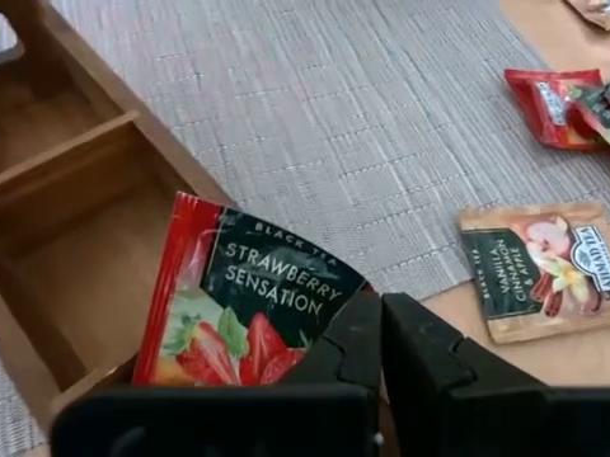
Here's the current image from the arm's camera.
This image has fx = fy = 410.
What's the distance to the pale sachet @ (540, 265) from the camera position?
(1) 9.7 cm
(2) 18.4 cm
2
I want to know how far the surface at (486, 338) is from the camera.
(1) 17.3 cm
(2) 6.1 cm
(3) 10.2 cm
1
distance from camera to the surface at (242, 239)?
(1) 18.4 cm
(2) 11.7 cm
2
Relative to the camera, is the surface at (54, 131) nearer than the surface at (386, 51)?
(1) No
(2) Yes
2
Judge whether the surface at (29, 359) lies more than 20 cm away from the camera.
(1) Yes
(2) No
2
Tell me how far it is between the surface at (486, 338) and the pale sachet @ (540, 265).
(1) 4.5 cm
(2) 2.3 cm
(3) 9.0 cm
1
